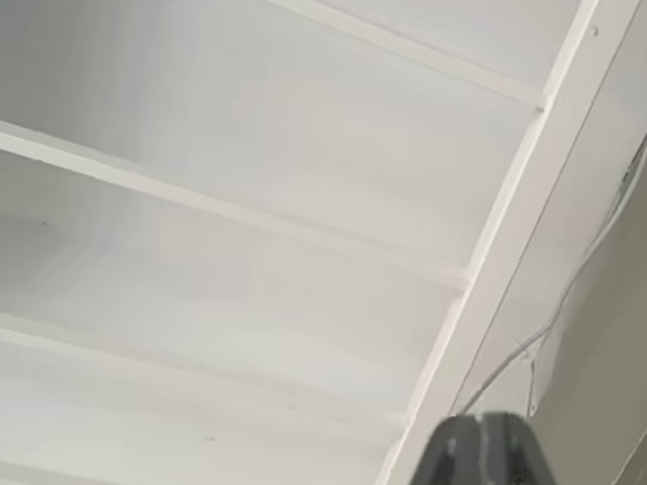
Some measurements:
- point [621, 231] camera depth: 90.4 centimeters
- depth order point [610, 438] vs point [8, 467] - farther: point [8, 467]
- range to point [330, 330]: 109.1 centimeters
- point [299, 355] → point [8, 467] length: 37.6 centimeters
